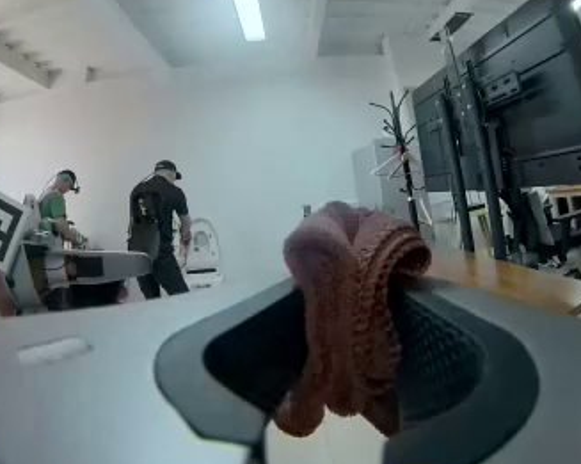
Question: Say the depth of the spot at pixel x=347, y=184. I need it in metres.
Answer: Its depth is about 2.850 metres.

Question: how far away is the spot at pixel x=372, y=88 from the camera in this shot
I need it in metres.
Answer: About 2.762 metres.

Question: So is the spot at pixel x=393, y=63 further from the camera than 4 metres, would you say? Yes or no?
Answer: no

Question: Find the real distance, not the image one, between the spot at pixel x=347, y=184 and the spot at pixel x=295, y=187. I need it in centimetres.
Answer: I'd say 56.4 centimetres.

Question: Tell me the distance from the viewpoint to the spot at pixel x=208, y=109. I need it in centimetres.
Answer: Roughly 283.5 centimetres.

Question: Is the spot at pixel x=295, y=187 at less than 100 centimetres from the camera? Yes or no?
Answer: no

